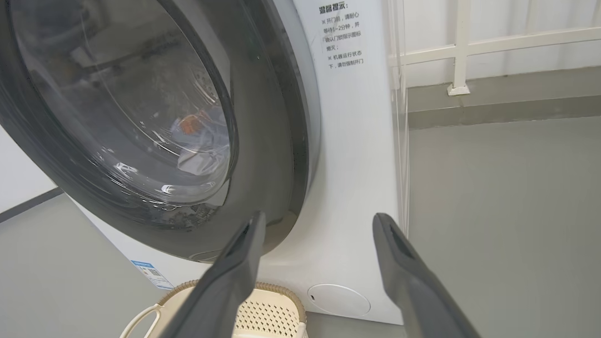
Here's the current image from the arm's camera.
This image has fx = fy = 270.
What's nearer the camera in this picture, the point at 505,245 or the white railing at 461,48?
The point at 505,245
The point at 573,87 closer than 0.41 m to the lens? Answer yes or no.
No
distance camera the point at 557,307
39.3 cm
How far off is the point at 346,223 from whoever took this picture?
32.4 cm
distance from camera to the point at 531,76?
89.0 cm
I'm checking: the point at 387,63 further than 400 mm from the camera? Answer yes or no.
No
